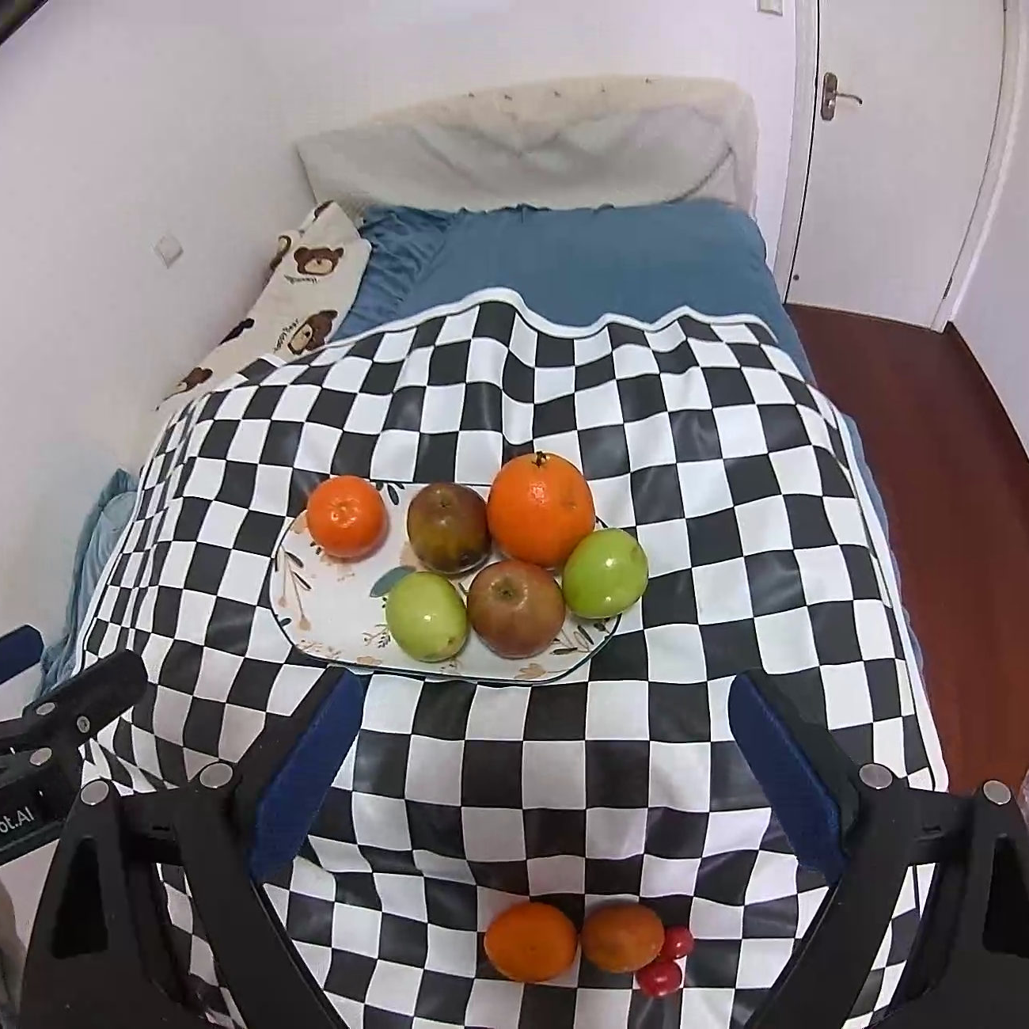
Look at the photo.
The width across the brownish apple seen at (514, 598) works out to 6.2 centimetres.
For the checkered cloth versus the white floral plate, the deeper object is the white floral plate.
The camera sees the brownish apple seen at (514, 598) at a depth of 29.1 centimetres.
